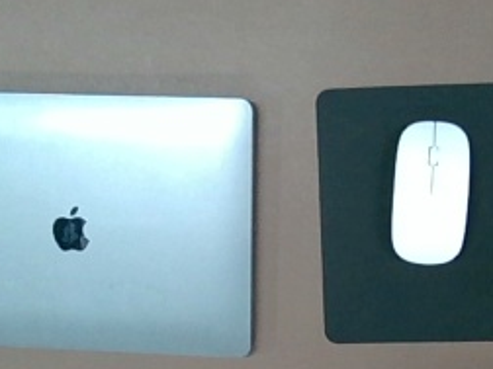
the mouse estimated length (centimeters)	11.3
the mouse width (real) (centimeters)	5.8
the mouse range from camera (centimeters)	59.4
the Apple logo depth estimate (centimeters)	62.1
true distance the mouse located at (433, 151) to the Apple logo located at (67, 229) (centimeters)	30.4
